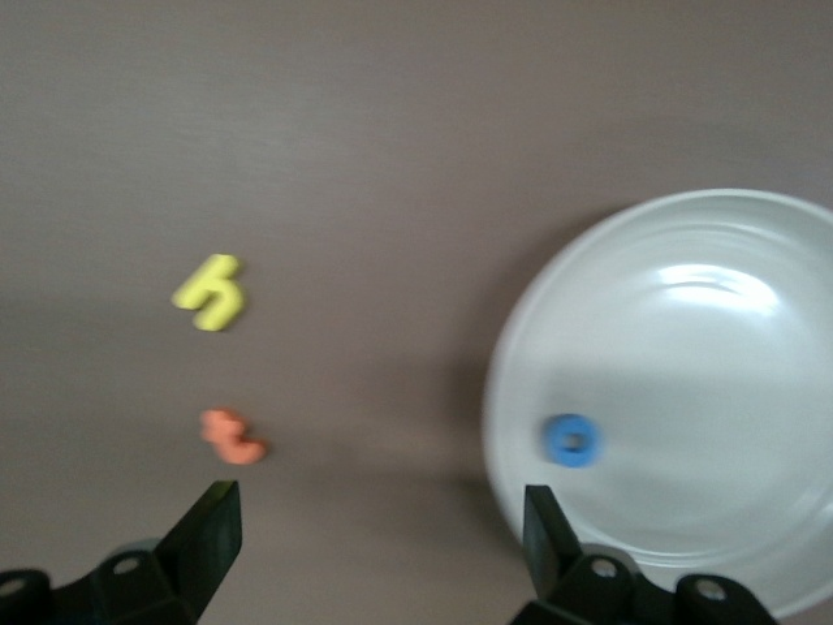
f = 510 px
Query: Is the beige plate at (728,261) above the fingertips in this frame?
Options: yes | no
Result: yes
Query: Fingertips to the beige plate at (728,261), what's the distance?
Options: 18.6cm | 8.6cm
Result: 18.6cm
